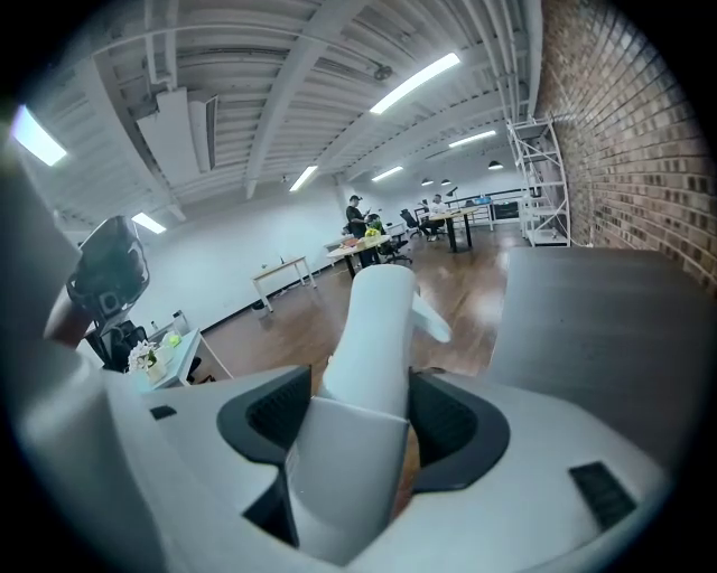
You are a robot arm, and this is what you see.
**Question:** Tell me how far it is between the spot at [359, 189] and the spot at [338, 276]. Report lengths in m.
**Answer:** 3.39 m

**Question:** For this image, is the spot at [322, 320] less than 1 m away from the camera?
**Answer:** nope

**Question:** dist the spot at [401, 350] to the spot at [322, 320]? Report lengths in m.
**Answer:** 2.34 m

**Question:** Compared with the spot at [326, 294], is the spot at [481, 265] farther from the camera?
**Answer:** nope

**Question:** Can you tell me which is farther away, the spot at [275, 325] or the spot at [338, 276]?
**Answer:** the spot at [338, 276]

